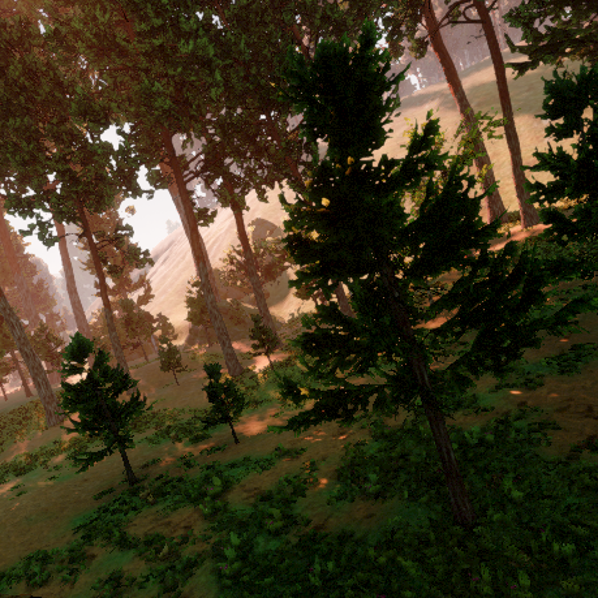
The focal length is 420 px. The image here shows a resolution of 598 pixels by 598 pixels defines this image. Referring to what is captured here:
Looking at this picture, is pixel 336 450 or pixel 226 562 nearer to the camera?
pixel 226 562

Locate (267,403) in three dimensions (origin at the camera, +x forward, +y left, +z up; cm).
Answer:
(2218, 177, -580)

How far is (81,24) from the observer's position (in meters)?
21.1

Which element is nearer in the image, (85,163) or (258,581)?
(258,581)

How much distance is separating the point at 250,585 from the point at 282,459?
564 cm

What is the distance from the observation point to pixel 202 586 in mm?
8332

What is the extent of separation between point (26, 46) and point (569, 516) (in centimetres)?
3340

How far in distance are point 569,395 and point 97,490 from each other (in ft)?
56.5

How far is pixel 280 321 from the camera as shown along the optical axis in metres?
41.3

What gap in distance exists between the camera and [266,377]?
974 inches

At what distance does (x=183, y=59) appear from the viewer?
24.6 m

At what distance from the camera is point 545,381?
13.5 meters

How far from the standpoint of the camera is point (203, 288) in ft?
88.9

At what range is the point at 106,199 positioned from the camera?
82.2 feet

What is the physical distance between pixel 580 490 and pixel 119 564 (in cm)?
1083

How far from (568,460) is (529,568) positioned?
312 cm

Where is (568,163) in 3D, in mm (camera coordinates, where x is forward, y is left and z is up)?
(14430, -8423, 4124)

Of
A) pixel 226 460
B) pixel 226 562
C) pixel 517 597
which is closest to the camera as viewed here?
pixel 517 597

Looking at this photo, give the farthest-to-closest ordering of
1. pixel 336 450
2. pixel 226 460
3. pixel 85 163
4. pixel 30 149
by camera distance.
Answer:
pixel 85 163 → pixel 30 149 → pixel 226 460 → pixel 336 450

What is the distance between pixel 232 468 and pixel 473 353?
10362mm

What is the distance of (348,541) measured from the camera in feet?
27.2

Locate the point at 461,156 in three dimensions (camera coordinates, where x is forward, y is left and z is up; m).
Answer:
(25.98, -9.25, 7.94)
